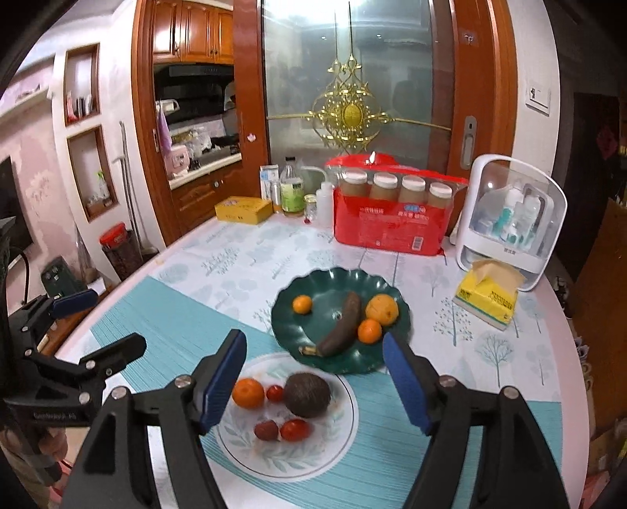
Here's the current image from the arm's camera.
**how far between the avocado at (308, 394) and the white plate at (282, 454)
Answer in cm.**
9.4 centimetres

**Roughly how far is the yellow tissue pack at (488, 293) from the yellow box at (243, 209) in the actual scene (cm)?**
69.6 centimetres

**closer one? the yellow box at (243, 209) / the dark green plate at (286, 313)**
the dark green plate

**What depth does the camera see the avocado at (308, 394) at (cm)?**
25.8 centimetres

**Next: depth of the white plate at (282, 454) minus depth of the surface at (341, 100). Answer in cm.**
-34.9 centimetres

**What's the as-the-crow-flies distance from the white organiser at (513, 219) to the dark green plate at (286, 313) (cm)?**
57.5 centimetres

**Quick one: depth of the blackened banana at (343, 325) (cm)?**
36.2 centimetres

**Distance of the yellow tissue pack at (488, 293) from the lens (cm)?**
37.3 centimetres

